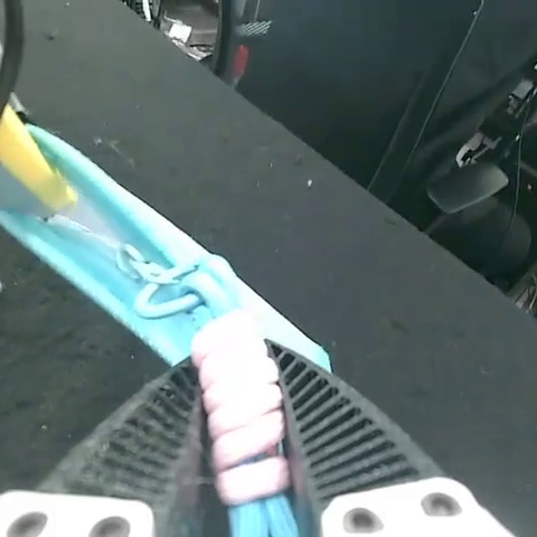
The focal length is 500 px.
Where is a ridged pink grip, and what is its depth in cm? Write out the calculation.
Pixel: (235, 420)
Edge pixels: (225, 315), (260, 498)
Size in pixels = sqrt((260 - 225)**2 + (498 - 315)**2) = 186 px
Physical size ~ 4.0 cm
Depth = focal length * physical size / size in pixels = 500 * 4.0 / 186 = 10.8 cm
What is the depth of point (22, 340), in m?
0.272
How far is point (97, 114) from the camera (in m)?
0.420
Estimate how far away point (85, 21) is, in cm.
50.9
